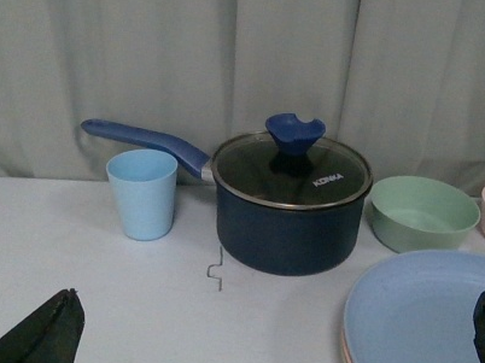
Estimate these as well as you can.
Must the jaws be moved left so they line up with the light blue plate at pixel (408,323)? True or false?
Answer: false
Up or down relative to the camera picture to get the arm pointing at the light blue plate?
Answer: down
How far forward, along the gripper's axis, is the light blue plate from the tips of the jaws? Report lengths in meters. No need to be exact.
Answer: 0.23
